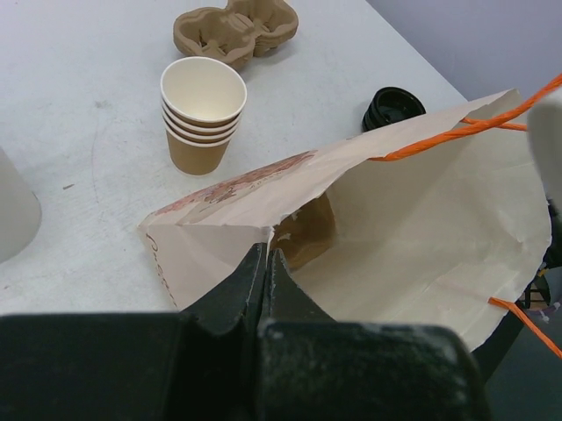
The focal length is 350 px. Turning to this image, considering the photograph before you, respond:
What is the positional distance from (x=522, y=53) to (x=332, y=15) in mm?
366

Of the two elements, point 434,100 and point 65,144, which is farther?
point 434,100

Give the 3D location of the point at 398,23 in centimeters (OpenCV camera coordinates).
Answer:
(27.2, -43.6, 77.9)

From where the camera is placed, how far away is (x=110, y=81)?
481 millimetres

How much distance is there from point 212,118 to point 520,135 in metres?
0.26

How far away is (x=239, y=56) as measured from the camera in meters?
0.48

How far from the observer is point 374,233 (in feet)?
1.08

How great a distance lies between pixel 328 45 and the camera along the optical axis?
649 mm

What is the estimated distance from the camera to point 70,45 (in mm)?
488

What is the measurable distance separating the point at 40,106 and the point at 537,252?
1.793 ft

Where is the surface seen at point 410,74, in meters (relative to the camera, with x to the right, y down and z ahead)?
(0.260, -0.278, 0.678)

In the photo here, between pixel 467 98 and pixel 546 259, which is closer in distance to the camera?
pixel 546 259

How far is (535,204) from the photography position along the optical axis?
0.24 m

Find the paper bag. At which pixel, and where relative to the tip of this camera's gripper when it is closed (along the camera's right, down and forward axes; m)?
(421, 228), offset (0.128, -0.005, 0.148)

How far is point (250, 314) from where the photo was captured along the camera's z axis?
0.08 metres

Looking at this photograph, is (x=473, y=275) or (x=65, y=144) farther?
(x=65, y=144)

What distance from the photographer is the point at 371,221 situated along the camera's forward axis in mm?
331

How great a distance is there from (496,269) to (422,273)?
51 millimetres
